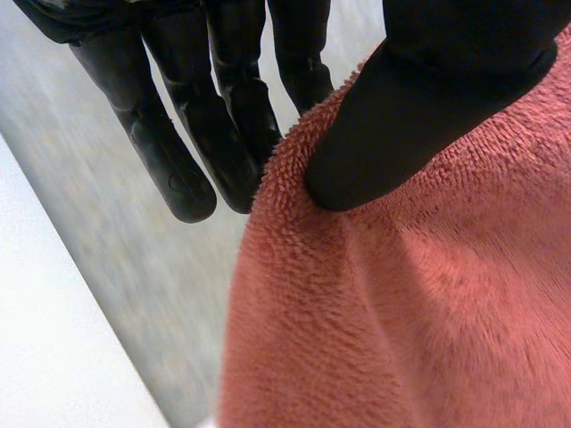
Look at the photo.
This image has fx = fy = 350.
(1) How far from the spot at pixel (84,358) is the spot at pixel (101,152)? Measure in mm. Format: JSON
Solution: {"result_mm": 373}
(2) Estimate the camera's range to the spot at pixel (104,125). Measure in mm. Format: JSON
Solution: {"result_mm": 673}
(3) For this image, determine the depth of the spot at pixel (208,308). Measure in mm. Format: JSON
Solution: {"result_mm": 707}
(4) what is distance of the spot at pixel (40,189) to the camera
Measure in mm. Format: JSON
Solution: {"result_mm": 661}
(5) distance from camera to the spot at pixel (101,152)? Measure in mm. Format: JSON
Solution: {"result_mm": 674}
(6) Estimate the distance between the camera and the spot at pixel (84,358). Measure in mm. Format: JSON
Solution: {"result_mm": 550}
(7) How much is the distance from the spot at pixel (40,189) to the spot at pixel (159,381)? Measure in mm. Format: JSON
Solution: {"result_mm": 439}
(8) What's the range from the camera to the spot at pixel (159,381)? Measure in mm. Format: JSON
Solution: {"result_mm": 697}
